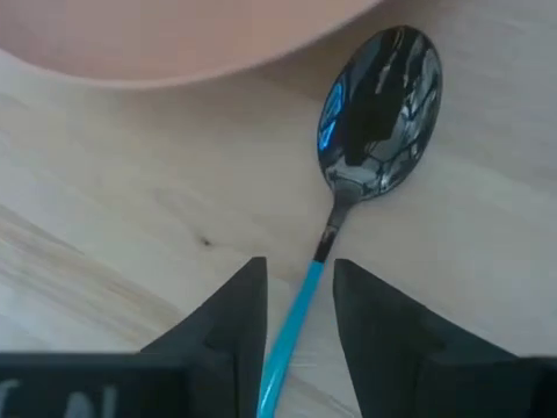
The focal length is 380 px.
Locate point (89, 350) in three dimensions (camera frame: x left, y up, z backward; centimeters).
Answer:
(8.4, -6.3, -16.4)

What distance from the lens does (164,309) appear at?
154mm

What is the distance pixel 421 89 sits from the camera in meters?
0.11

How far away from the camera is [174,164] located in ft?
0.49

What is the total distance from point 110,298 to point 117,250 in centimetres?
2.2

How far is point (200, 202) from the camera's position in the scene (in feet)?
0.49

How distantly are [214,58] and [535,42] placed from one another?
0.11 metres

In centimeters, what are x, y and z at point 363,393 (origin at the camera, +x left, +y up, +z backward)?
(-1.9, -4.0, -8.2)

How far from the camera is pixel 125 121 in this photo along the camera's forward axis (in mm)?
156

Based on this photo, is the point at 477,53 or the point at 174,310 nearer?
the point at 477,53

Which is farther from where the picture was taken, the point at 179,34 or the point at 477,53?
the point at 179,34

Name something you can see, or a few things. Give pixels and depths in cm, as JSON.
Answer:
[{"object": "spoon", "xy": [381, 110], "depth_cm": 11.6}]

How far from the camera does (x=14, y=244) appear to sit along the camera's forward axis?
0.17 metres

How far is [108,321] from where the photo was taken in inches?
6.34

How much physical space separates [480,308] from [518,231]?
1.07 inches

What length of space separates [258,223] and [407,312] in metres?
0.08

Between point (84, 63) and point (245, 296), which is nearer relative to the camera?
point (245, 296)

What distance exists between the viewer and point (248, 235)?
14.3 cm
